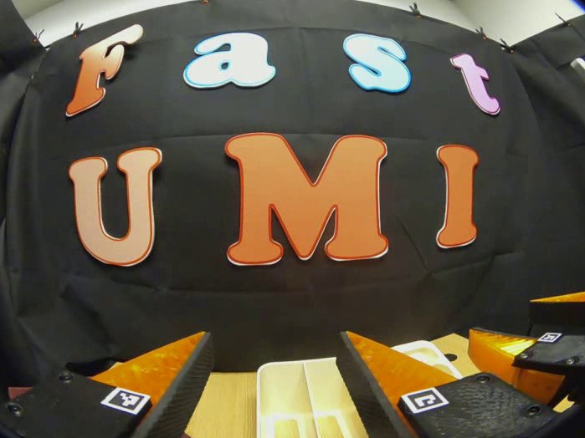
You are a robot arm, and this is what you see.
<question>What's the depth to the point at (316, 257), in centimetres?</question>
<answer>59.6</answer>
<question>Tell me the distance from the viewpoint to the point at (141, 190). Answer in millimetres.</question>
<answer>545</answer>
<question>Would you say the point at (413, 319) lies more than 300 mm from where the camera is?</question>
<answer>Yep</answer>
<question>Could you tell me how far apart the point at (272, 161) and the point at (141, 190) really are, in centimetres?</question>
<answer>31.4</answer>
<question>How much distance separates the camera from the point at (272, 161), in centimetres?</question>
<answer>55.7</answer>
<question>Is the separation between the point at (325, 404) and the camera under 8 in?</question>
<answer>Nope</answer>
